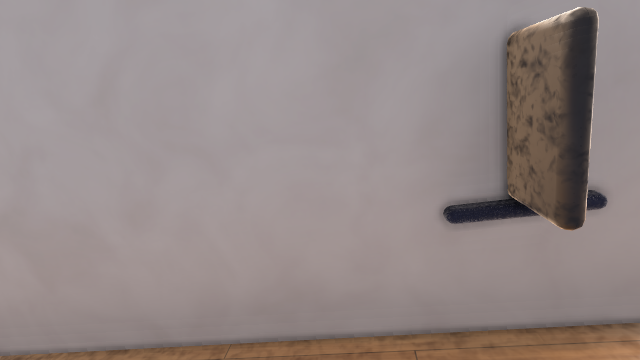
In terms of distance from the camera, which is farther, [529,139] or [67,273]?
[67,273]

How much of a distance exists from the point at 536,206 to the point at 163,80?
1110 mm

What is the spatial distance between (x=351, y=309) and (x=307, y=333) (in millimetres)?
202

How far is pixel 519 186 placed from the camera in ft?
2.733

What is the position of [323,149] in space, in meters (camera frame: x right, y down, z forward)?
(0.011, -0.095, 0.933)

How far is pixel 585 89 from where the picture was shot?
59.0 cm

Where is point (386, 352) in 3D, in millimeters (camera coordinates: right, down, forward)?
(228, 591, 1029)

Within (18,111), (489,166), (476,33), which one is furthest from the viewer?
(18,111)

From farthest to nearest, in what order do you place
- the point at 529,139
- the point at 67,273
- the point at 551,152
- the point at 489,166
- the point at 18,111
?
1. the point at 67,273
2. the point at 18,111
3. the point at 489,166
4. the point at 529,139
5. the point at 551,152

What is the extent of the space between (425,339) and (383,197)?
21.27 inches

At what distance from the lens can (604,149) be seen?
84.7 cm

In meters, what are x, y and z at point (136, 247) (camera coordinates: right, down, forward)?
(-0.677, 0.249, 1.110)

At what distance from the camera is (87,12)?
0.896 meters

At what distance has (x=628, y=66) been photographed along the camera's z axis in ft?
2.577

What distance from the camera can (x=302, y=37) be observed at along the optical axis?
0.851 metres

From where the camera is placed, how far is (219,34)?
34.36 inches

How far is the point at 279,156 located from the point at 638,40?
1.001 meters

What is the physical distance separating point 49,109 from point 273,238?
0.856 m

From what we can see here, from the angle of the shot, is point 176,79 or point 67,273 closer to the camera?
point 176,79

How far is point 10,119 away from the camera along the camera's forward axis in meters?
1.021

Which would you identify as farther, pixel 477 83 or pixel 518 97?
pixel 477 83

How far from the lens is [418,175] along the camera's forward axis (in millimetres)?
923

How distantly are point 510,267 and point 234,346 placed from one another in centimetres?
103.7
